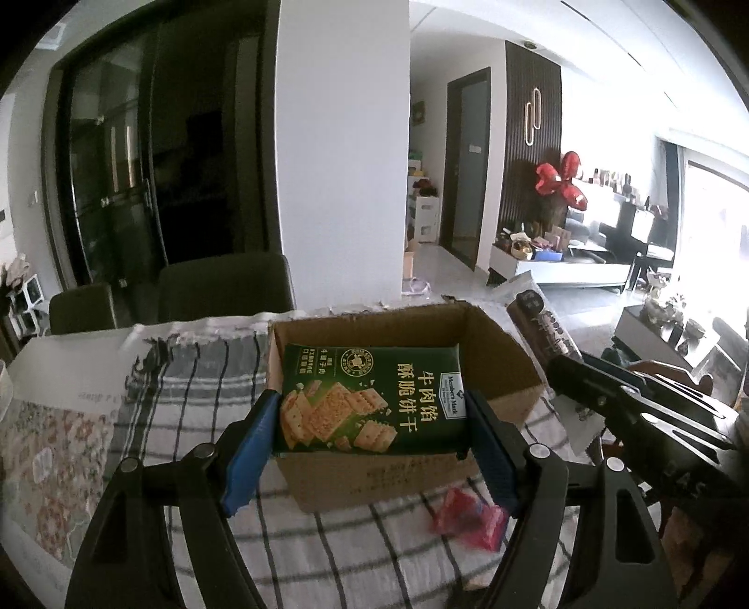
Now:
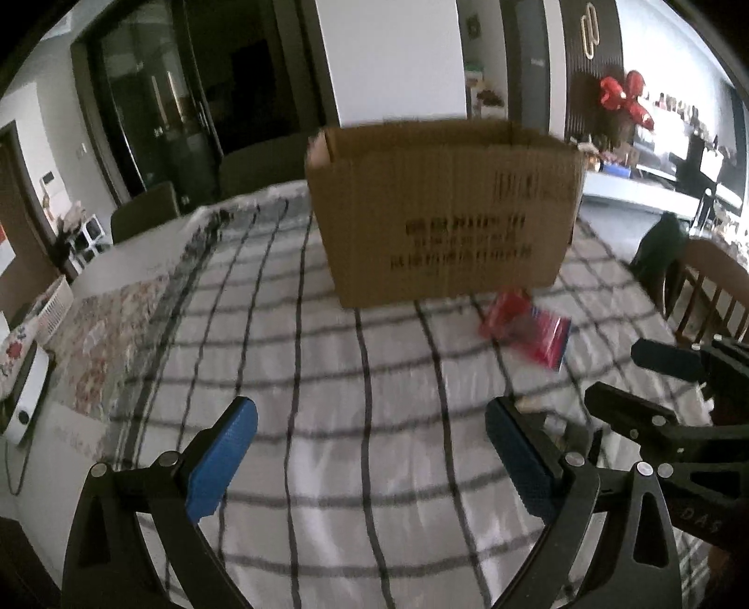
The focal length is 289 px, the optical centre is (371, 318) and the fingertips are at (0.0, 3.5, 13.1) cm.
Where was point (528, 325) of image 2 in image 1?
[473, 520]
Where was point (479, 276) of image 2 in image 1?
[430, 481]
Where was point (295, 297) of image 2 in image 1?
[252, 492]
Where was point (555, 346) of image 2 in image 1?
[497, 532]
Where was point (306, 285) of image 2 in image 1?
[262, 481]
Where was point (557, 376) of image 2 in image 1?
[498, 555]
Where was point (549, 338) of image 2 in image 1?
[491, 529]
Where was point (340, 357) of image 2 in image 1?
[308, 559]
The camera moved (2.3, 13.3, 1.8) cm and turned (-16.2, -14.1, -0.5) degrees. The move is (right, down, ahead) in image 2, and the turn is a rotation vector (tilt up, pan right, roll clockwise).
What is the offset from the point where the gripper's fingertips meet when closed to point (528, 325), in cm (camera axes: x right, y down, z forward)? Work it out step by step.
Match in image 1: (473, 520)
Lens distortion: too large to triangulate
Depth ~ 22.1 cm
Right of the camera ~ 13.5 cm
Down from the camera ~ 0.5 cm
Offset = (right, down, depth) - fingertips = (13.5, 0.5, 22.1) - (0.0, 3.5, 13.1) = (13.5, -3.0, 9.0) cm
If I closed now, would that point be between the fingertips? no
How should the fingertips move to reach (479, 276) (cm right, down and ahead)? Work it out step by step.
Match in image 1: (430, 481)
Lens distortion: too large to triangulate
Depth ~ 25.5 cm
Right of the camera ~ 10.1 cm
Down from the camera ~ -4.0 cm
Offset = (right, down, depth) - fingertips = (10.1, -4.0, 25.5) - (0.0, 3.5, 13.1) = (10.1, -7.5, 12.4) cm
If I closed now, would that point be between the fingertips? no
